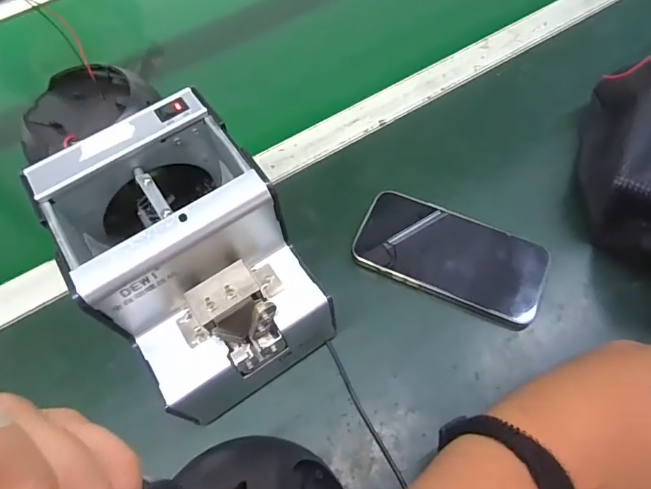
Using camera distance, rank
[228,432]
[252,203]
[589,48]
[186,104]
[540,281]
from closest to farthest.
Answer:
1. [252,203]
2. [186,104]
3. [228,432]
4. [540,281]
5. [589,48]

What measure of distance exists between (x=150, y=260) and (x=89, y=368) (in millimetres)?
177

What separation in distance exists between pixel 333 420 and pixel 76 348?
22.5 centimetres

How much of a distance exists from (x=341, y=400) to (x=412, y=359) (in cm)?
6.5

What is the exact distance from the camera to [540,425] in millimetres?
240

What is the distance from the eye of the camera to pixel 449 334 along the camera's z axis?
37.7 cm

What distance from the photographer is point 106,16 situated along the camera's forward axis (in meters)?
0.751

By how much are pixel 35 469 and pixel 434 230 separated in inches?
14.64

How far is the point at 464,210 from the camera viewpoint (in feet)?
1.444

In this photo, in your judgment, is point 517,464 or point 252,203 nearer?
point 517,464

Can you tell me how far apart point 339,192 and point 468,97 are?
0.633 ft

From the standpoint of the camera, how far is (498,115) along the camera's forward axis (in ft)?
1.634

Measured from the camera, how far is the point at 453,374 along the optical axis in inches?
14.33

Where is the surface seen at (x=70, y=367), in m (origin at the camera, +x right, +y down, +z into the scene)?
(-0.214, 0.103, 0.389)

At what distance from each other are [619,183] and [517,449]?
0.261 metres

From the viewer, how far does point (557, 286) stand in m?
0.392

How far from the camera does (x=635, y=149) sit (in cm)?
39.1

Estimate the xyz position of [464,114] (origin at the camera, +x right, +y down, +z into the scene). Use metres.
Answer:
(0.150, -0.140, 0.499)

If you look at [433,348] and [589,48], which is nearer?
[433,348]

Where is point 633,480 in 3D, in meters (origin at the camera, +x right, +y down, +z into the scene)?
(0.157, 0.121, 0.237)

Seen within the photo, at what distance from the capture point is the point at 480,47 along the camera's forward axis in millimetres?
535

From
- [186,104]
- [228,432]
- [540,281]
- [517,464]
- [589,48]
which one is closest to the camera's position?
[517,464]
